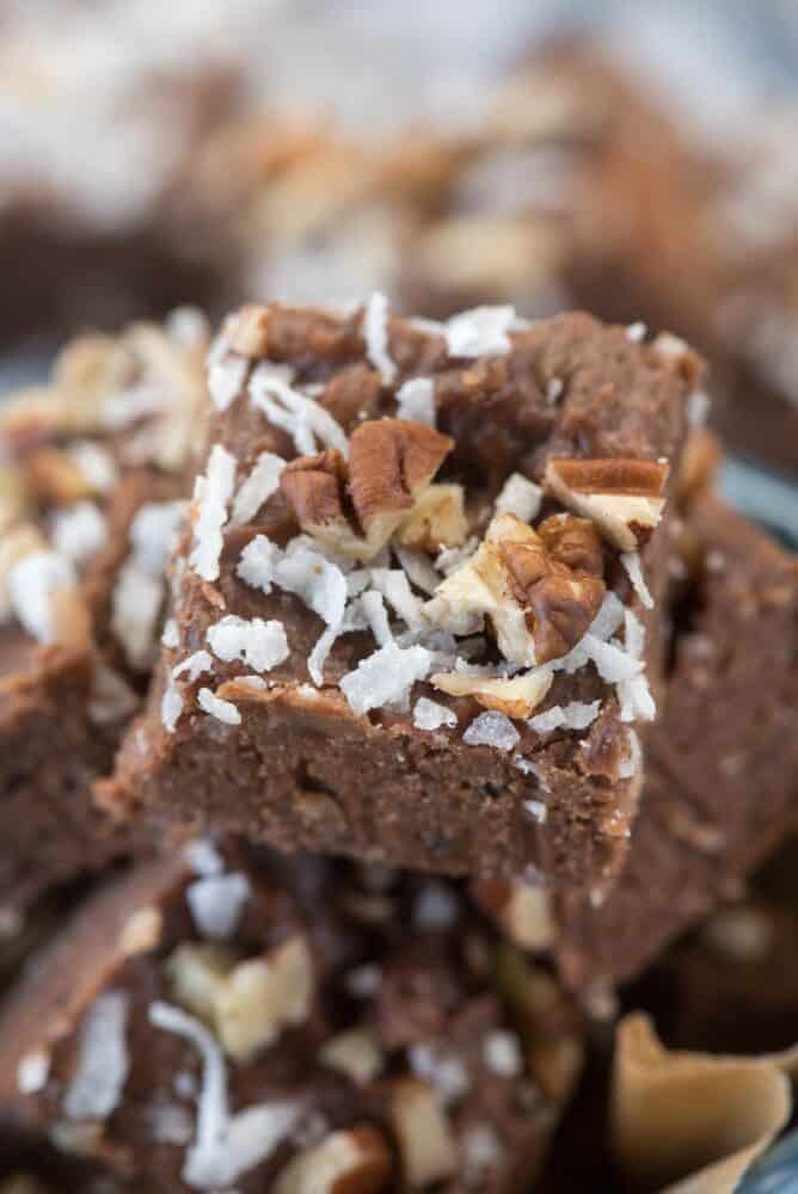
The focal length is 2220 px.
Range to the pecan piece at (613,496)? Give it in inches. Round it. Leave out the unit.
5
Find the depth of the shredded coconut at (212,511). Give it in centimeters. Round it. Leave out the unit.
13
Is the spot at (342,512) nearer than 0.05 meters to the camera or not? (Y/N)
N
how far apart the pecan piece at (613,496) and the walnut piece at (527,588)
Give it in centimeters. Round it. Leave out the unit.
1
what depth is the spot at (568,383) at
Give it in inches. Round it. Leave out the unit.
5
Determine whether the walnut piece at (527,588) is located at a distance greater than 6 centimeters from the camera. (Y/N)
Y
